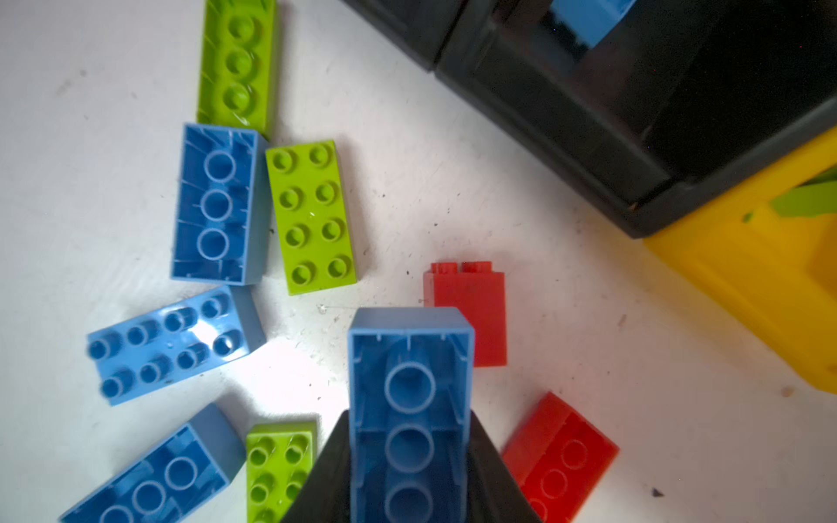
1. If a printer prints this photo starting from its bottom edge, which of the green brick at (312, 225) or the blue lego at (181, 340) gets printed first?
The blue lego
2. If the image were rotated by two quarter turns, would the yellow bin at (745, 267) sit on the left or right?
Left
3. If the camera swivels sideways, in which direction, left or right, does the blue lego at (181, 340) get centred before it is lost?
Left
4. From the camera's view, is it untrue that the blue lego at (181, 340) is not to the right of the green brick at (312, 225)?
No
